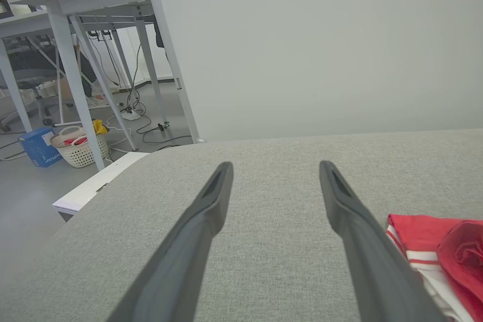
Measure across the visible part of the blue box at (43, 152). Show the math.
Real span ≈ 23.4 cm
Endpoints: (34, 130), (49, 166)
Span in pixels = √((49 − 34)² + (166 − 130)²) = 39 px
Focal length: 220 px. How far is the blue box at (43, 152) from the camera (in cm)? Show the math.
Distance from the camera = focal length × real span ÷ span in pixels = 220 × 23.4 ÷ 39 = 132.0 cm
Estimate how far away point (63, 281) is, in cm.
22.8
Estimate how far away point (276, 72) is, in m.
0.615
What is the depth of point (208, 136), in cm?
76.7
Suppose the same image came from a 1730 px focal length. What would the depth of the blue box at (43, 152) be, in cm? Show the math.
Distance from the camera = focal length × real span ÷ span in pixels = 1730 × 23.4 ÷ 39 = 1038.0 cm
